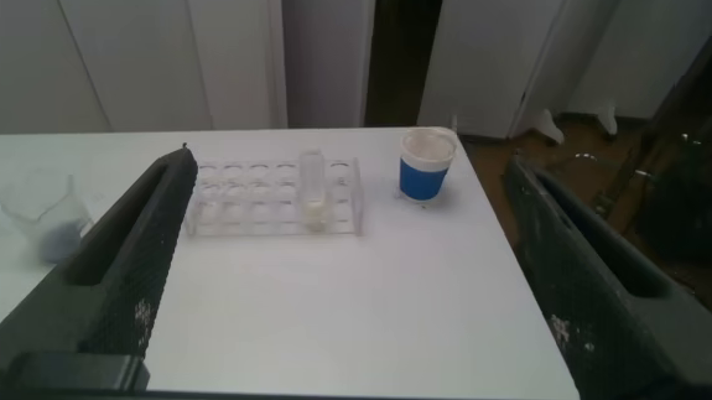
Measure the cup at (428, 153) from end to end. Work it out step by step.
Real size ≈ 10.3 cm
Edge pixels: (428, 128), (428, 200)
Size in pixels = 200 − 128 = 72 px
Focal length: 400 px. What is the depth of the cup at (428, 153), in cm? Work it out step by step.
Depth = focal length × real size ÷ size in pixels = 400 × 10.3 ÷ 72 = 57.2 cm
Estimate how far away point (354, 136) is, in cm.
71.4
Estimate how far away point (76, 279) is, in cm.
7.7
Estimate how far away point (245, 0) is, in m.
1.061
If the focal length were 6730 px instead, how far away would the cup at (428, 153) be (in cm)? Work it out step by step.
Depth = focal length × real size ÷ size in pixels = 6730 × 10.3 ÷ 72 = 962.8 cm
